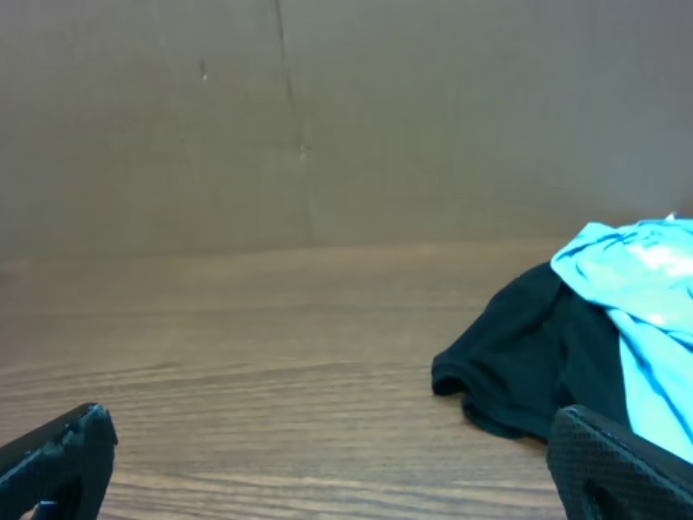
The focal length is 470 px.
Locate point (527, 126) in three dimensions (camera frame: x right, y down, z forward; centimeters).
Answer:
(21.2, -15.7, 55.4)

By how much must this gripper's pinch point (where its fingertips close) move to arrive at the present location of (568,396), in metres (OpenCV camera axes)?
(0.150, 0.056, 0.220)

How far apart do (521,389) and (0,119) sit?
2.265ft

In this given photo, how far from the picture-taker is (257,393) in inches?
15.23

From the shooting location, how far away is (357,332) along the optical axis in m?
0.454

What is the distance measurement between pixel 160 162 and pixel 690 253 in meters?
0.627

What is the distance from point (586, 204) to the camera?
0.590 m

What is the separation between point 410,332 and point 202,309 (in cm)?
23.4

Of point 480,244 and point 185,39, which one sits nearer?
point 185,39

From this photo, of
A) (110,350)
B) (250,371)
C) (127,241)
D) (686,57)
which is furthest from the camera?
(127,241)

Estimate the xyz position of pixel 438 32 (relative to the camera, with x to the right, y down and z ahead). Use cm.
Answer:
(10.0, -24.9, 51.3)

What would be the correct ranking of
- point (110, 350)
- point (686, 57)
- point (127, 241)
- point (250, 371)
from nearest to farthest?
point (250, 371)
point (110, 350)
point (686, 57)
point (127, 241)

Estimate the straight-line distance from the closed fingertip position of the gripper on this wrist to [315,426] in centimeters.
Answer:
27.0

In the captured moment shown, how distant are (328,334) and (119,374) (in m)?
0.197

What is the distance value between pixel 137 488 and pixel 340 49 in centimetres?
46.8

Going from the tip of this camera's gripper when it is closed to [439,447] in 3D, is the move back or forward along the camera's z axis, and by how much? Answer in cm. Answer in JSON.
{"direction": "forward", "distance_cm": 22.7}

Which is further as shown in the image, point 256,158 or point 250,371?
point 256,158

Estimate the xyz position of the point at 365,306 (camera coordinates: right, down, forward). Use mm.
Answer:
(20, 49, 494)

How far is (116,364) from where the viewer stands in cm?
43.9

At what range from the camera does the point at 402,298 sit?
50.3 cm

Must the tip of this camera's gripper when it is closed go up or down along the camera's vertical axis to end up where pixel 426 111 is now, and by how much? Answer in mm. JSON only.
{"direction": "up", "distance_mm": 209}

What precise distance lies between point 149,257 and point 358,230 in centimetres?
30.6

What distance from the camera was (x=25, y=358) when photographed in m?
0.459

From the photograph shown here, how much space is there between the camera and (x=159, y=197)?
0.630 meters

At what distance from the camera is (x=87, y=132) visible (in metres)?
0.593

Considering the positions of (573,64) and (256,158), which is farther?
(256,158)

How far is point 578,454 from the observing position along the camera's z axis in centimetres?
8.7
